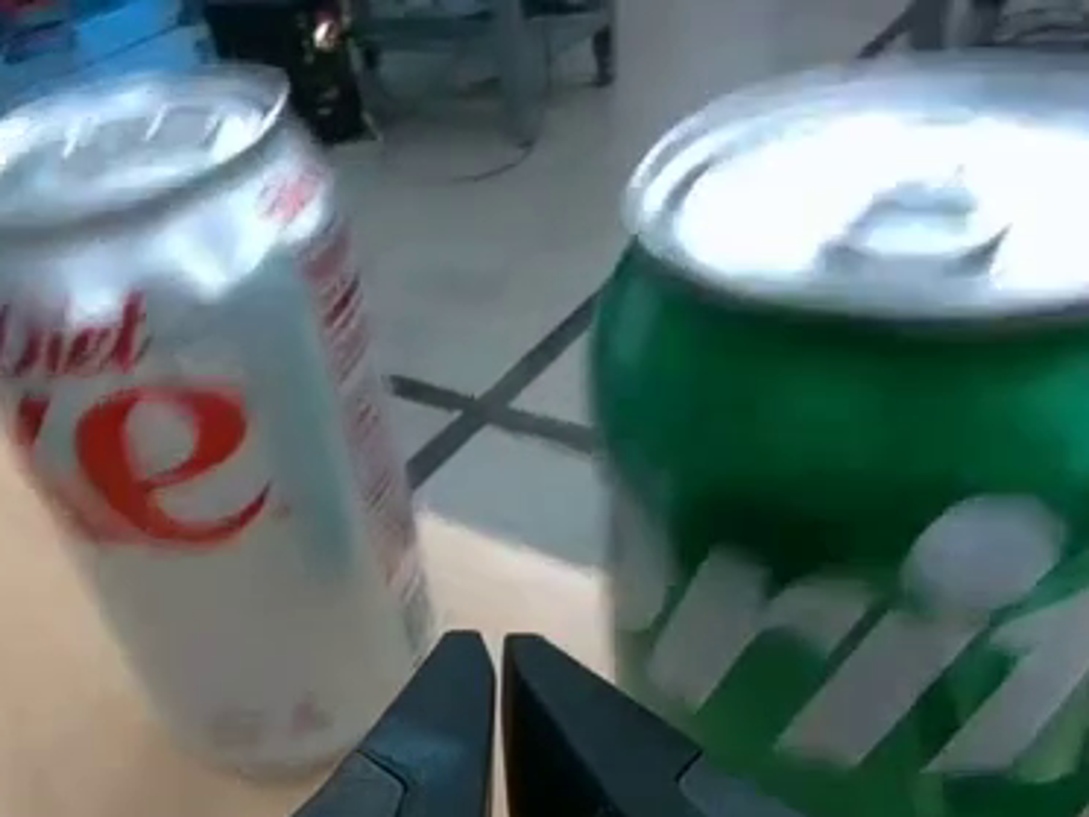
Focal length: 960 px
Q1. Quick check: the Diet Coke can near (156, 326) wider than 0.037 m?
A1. yes

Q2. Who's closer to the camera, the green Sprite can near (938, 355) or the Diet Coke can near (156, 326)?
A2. the green Sprite can

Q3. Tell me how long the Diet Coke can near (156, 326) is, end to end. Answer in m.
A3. about 0.129 m

